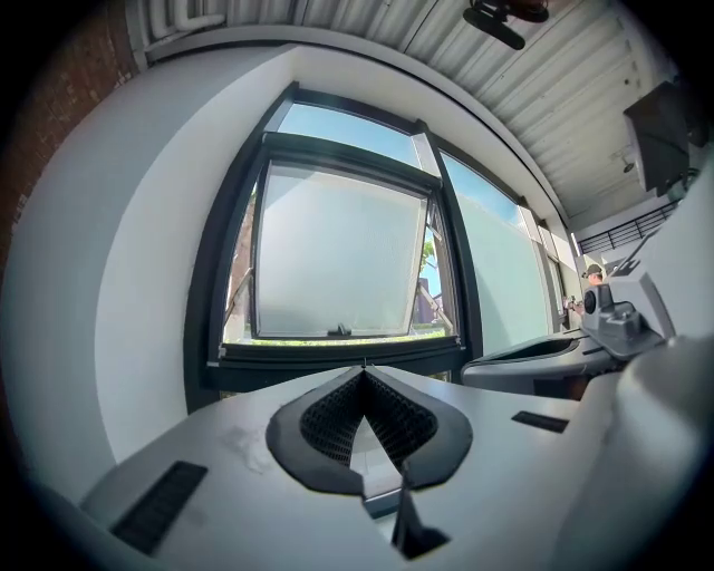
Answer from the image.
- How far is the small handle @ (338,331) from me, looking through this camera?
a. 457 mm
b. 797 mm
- b
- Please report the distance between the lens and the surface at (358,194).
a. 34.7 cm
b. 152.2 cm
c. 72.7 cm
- c
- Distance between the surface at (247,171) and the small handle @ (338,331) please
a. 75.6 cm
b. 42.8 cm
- a
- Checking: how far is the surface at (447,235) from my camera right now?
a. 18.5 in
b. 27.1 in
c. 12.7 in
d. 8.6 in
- b
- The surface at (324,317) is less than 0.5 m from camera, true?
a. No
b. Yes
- a
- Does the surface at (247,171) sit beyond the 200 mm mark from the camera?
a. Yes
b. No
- a
